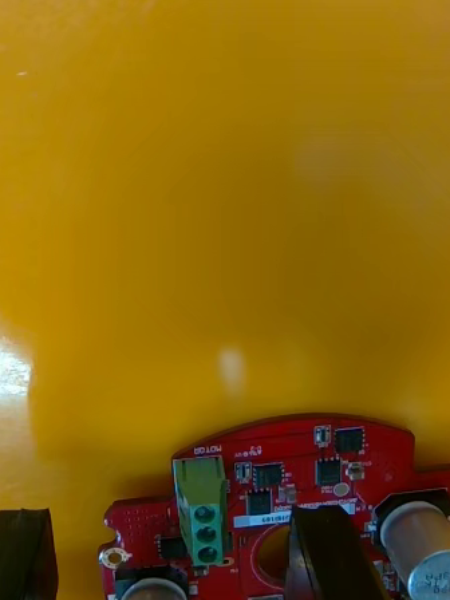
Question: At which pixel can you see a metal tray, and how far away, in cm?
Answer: not in frame

Question: Please identify which of the board at (x=255, y=531) and the spot at (x=260, y=245) is nearest the camera.
Answer: spot at (x=260, y=245)

